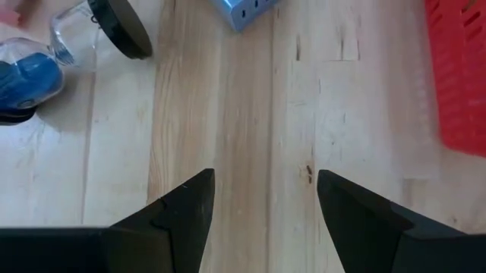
(1) If you removed whichever of the blue charger block near (240, 11) or the black cap near (115, 15) is further left in the image, which would remain?
Solution: the blue charger block
(2) Which way, right or left in the camera view, would the blue charger block near (240, 11) need to slide to close the horizontal gap with the black cap near (115, 15)?
Solution: left
